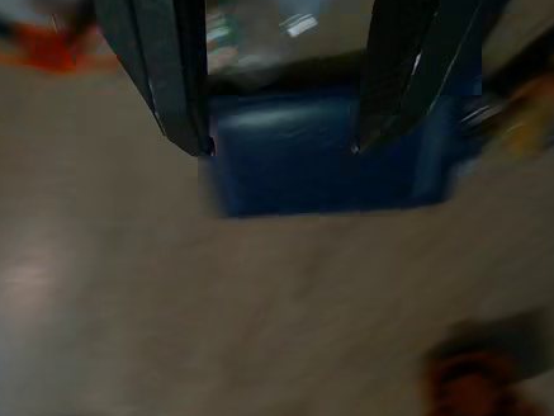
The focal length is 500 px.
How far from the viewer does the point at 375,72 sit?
0.309ft

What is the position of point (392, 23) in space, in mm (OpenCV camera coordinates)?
(19, -30, 84)

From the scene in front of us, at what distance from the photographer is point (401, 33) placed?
80 millimetres

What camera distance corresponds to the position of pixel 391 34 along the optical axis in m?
0.09

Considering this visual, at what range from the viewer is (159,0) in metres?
0.07

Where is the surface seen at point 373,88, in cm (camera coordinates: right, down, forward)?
(1.8, -2.2, 9.5)

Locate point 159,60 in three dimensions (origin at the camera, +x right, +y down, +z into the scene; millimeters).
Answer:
(-17, -22, 73)

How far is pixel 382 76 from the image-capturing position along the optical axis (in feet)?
0.30

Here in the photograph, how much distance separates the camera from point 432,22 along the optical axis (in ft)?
0.23

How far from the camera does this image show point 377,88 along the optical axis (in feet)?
0.31

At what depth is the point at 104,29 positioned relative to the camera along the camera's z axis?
71mm

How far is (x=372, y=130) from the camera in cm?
9.7
